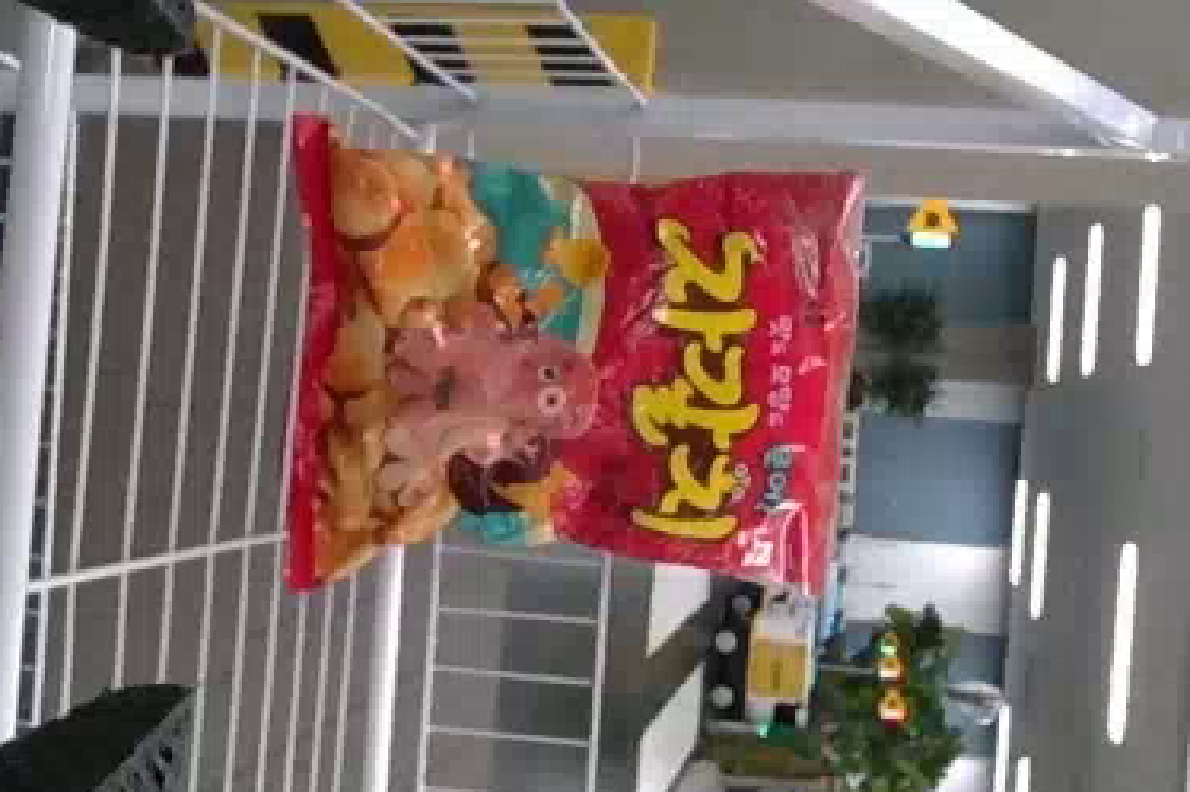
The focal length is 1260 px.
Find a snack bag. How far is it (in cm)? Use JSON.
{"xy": [606, 364], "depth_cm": 46.1}
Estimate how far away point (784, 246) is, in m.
0.50
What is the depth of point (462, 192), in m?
0.47
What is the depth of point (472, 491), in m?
0.47
